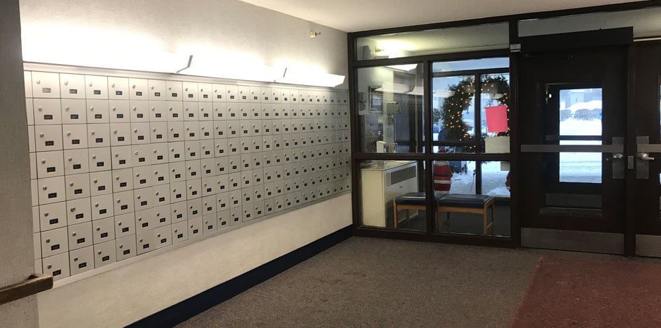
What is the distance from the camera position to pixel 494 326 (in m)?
3.55

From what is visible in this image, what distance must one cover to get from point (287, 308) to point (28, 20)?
101 inches

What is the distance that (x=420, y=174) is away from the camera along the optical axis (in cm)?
594

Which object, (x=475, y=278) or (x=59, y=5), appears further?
(x=475, y=278)

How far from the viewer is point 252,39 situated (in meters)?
4.47

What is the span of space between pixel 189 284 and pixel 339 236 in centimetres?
240

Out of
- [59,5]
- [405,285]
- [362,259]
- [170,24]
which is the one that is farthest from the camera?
[362,259]

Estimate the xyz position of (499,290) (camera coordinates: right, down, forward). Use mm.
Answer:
(1364, 1025, 4238)

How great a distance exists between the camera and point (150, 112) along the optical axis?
11.3ft

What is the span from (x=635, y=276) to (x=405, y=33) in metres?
3.31

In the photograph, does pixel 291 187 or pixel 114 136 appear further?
pixel 291 187

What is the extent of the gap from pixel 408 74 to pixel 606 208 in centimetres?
245

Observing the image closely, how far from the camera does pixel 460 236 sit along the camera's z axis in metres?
5.73

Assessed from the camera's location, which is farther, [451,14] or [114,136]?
[451,14]

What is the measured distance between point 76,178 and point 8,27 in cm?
125

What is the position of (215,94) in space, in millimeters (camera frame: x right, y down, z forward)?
(-880, -534, 4004)

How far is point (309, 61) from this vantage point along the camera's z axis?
536 centimetres

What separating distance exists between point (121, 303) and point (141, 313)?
0.20 m

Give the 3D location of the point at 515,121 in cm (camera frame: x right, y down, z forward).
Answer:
(191, -44, 541)

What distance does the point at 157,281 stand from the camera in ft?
11.7

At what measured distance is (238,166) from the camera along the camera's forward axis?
4.30m

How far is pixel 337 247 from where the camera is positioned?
5793 millimetres

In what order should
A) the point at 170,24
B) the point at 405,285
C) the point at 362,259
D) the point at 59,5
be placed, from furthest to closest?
the point at 362,259, the point at 405,285, the point at 170,24, the point at 59,5
